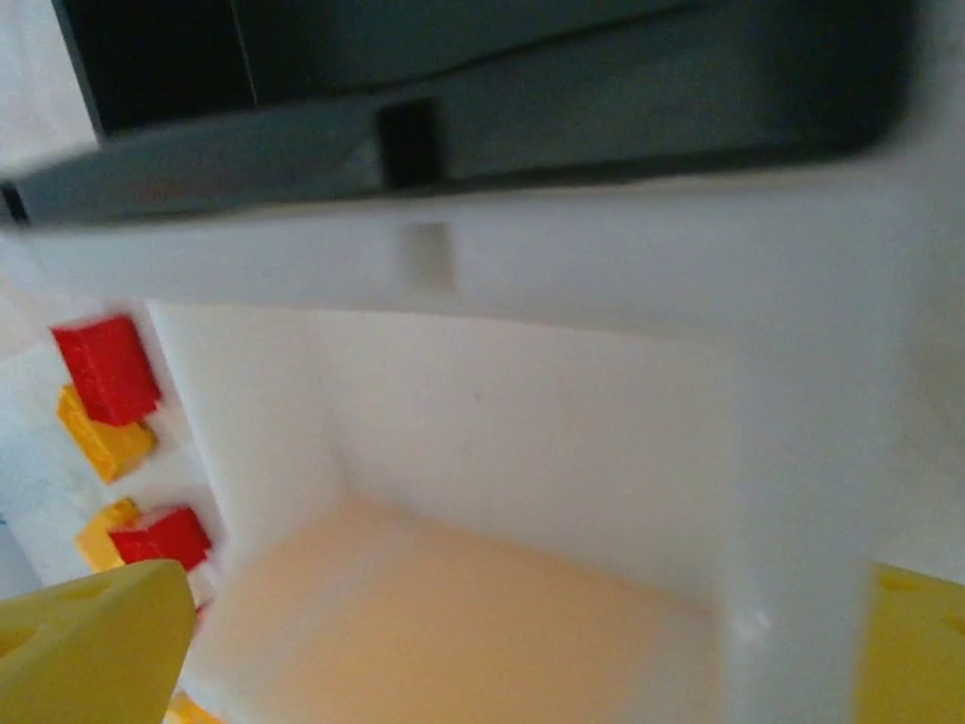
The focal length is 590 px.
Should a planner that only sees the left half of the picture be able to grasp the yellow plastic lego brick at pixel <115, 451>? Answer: Yes
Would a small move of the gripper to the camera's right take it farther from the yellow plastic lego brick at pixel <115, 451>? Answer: Yes
